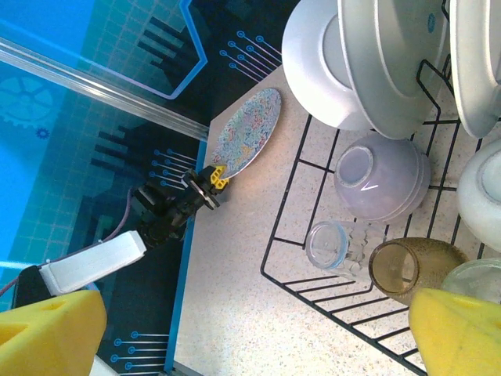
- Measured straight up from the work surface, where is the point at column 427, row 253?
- 8.6 centimeters
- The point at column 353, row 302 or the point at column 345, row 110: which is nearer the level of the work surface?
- the point at column 353, row 302
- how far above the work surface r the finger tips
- 30.9 centimeters
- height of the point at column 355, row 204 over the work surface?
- 7.5 centimeters
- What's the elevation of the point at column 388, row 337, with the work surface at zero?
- 0.0 centimeters
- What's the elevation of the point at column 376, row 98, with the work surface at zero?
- 14.9 centimeters
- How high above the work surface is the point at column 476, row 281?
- 13.6 centimeters
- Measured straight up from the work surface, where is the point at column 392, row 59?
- 14.5 centimeters
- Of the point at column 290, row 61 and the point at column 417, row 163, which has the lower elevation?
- the point at column 417, row 163
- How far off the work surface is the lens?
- 36.9 centimeters
